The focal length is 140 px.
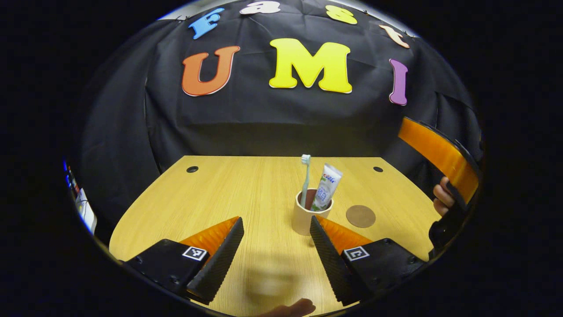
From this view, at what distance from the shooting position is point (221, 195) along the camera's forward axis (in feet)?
1.207

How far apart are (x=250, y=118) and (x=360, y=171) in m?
0.521

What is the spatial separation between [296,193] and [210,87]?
0.589 metres

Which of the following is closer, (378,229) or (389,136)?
(378,229)

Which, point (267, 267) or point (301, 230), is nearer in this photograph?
point (267, 267)

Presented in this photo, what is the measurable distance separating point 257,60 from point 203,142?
18.84 inches

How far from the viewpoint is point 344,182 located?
44.2 centimetres

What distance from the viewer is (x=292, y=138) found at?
59.3 centimetres

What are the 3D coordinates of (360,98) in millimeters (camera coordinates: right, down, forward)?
(352, -318, 478)

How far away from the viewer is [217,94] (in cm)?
48.6

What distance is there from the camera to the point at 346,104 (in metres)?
0.501

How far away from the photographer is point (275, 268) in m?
0.182

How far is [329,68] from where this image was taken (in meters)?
0.430

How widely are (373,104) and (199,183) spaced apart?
793 mm

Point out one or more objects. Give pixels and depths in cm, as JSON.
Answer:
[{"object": "tabletop", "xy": [229, 189], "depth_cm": 40.0}, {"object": "cup", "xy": [305, 219], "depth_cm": 23.3}]

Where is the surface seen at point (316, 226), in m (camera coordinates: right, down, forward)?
(0.037, 0.073, 0.125)

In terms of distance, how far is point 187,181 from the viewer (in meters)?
0.414

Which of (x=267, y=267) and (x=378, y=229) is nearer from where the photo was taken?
(x=267, y=267)
